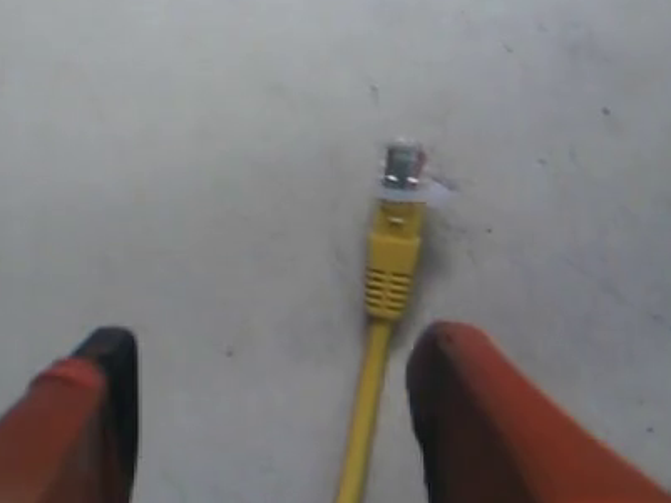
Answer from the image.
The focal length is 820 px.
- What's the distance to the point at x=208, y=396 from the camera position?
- Close to 19.8 cm.
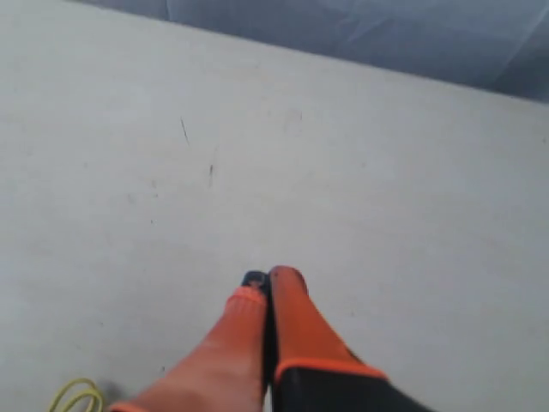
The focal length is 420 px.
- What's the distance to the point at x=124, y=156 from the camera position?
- Close to 43.4 cm.
